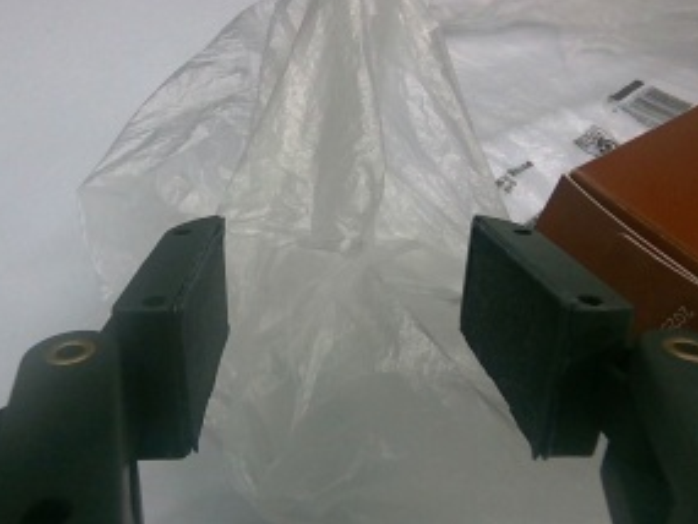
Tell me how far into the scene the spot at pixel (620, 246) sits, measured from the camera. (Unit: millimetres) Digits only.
121

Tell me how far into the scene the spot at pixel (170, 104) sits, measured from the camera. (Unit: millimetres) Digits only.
156

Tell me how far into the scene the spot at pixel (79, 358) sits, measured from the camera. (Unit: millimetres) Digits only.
70

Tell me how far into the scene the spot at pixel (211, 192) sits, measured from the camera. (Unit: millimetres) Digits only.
151

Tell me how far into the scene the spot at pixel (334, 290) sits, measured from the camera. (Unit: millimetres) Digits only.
155

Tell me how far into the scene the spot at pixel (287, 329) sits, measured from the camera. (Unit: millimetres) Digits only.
147

